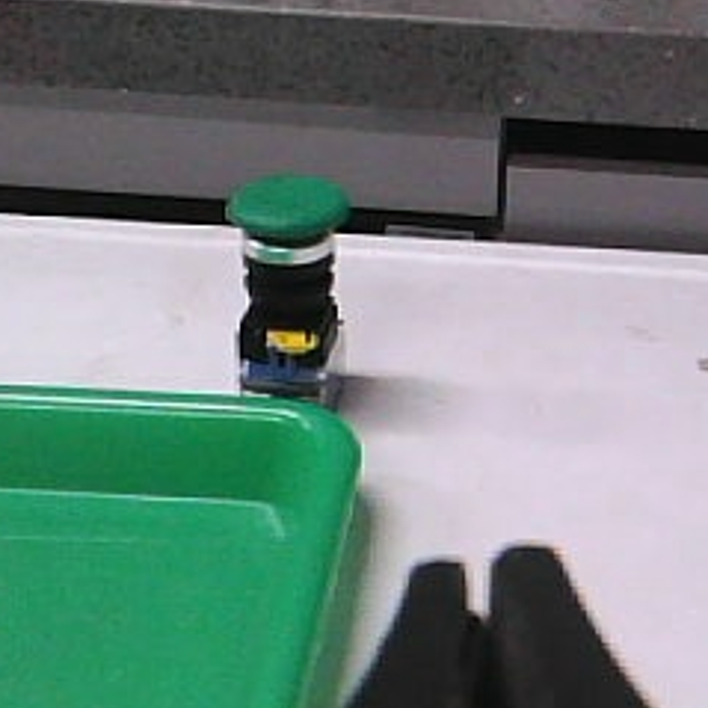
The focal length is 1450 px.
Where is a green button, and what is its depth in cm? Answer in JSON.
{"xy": [288, 205], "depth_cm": 46.1}
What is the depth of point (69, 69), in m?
0.60
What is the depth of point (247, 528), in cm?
43.7
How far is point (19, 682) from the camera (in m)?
0.38
